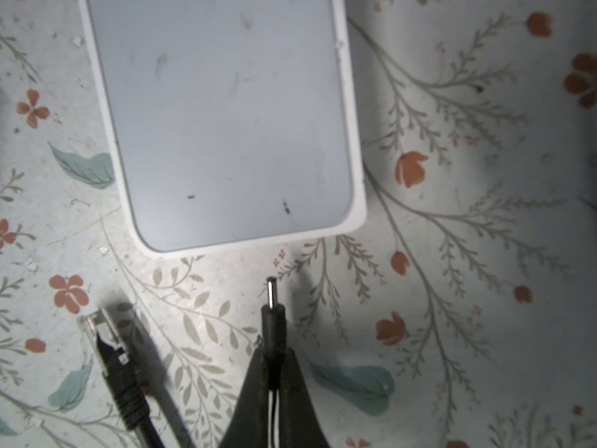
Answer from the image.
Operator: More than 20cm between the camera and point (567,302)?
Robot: nope
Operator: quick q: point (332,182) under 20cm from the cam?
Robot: yep
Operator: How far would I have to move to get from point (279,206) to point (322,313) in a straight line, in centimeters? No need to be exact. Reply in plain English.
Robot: Around 5cm.
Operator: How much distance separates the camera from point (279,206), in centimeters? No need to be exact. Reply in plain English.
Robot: Around 7cm.
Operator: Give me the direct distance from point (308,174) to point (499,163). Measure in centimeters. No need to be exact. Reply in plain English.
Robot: Estimated: 7cm.
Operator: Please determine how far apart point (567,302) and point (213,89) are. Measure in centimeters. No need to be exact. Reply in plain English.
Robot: That's roughly 14cm.
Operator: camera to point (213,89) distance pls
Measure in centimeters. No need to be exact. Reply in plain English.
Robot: It's 7cm away.
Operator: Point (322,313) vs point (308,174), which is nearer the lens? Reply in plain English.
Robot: That would be point (308,174).
